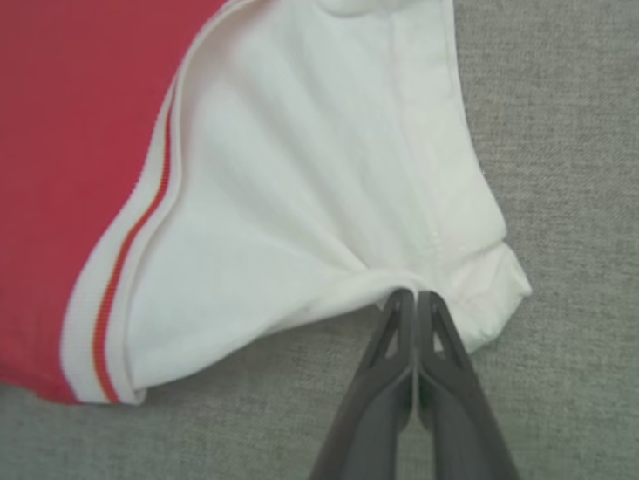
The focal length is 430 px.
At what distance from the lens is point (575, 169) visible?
0.406ft

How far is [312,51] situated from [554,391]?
132mm

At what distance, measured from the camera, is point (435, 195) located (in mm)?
127

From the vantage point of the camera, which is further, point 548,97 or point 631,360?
point 548,97

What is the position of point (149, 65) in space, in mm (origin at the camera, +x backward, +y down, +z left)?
(-171, -63, 61)

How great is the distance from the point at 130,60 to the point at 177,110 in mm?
37

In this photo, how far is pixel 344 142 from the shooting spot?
137 mm

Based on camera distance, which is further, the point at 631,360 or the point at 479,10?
the point at 479,10

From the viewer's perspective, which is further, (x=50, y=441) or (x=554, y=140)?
(x=50, y=441)

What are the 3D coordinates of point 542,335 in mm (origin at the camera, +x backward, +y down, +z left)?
(-114, 28, -64)

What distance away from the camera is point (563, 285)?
116mm

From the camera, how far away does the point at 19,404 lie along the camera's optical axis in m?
0.155

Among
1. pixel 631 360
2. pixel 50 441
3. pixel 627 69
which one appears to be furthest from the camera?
pixel 50 441

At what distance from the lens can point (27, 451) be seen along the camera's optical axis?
0.492 feet

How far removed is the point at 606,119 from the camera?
0.125 meters

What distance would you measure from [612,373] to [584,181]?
0.191ft

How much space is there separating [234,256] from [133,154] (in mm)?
57

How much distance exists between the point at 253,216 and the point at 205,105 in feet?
0.145

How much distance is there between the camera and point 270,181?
0.140 meters

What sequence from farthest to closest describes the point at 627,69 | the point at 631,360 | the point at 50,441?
the point at 50,441
the point at 627,69
the point at 631,360

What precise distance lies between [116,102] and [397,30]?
104 millimetres

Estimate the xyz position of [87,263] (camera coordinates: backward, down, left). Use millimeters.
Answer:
(-148, 8, 72)

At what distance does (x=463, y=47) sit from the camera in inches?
5.69
